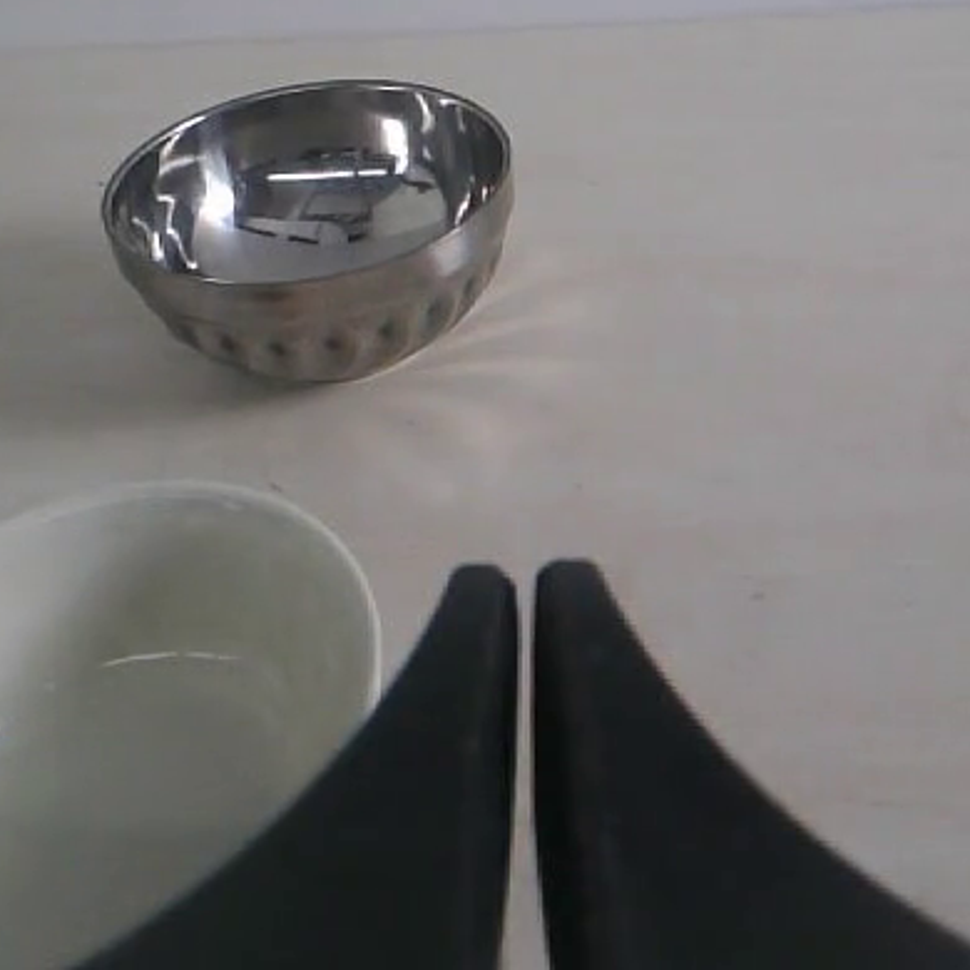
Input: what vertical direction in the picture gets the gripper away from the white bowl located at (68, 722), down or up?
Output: up
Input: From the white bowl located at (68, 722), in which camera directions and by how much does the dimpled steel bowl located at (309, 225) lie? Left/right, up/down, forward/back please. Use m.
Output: 0.036 to the right / 0.136 up / 0.132 forward
